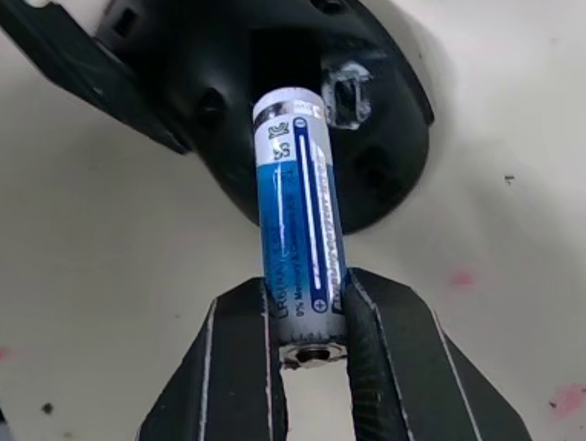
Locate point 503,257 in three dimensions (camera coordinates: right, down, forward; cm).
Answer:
(5.3, 1.0, 15.7)

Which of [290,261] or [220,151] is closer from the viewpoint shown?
[290,261]

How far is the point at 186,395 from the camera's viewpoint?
6.6cm

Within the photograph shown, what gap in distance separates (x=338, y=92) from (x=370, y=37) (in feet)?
0.055

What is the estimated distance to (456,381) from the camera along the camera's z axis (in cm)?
6.8

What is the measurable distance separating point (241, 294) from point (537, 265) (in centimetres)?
9.4

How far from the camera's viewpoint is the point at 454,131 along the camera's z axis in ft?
0.560

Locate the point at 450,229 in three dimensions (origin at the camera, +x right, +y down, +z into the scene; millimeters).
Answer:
(41, 3, 162)

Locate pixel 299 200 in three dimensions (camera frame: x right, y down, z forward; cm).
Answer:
(0.1, -0.3, 10.1)

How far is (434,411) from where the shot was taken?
0.209 feet

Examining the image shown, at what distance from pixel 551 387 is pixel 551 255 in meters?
0.032

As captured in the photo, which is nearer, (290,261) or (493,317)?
(290,261)

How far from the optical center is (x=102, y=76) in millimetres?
159

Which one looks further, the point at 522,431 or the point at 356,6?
the point at 356,6

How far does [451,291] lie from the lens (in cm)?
15.6

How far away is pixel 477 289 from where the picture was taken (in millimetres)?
155

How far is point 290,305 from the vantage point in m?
0.091

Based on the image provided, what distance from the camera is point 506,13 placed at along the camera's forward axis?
7.03 inches

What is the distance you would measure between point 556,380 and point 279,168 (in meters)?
0.089

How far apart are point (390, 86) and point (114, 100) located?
0.240ft

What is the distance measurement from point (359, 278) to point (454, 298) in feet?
0.226

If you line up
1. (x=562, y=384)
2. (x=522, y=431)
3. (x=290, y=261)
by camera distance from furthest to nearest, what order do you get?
(x=562, y=384)
(x=290, y=261)
(x=522, y=431)

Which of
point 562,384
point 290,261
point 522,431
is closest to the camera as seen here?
point 522,431
